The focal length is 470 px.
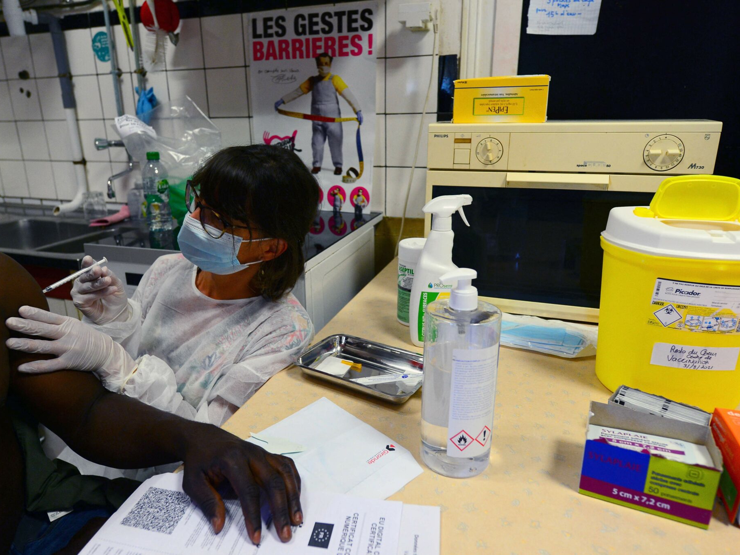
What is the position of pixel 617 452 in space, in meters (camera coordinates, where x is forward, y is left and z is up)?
(0.59, -0.30, -0.22)

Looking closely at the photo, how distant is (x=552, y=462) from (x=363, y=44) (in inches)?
58.7

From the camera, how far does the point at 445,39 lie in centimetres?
156

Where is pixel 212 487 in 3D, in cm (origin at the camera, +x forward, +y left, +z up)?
(61, 21, -28)

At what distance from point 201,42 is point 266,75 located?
310 millimetres

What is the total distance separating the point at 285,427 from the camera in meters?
0.75

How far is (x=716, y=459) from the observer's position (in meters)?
0.57

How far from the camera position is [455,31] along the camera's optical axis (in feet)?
5.08

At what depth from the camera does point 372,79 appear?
168 cm

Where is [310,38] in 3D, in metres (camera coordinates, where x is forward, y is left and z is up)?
(1.71, 0.22, 0.88)

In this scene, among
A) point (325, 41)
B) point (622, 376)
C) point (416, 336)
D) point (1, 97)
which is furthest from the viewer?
point (1, 97)

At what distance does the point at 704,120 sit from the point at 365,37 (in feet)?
3.57

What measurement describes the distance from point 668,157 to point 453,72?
0.81 metres

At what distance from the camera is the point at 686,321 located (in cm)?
73

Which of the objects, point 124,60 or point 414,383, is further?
point 124,60

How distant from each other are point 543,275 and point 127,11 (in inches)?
76.1

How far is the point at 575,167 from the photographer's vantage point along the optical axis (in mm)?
1033

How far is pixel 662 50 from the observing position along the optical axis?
1.37m

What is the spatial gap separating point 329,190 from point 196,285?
0.82m

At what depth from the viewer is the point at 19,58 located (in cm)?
212

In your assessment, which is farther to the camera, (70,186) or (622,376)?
(70,186)

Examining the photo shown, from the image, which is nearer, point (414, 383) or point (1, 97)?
point (414, 383)

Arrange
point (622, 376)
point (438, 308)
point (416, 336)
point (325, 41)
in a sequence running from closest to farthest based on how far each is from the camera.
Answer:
1. point (438, 308)
2. point (622, 376)
3. point (416, 336)
4. point (325, 41)
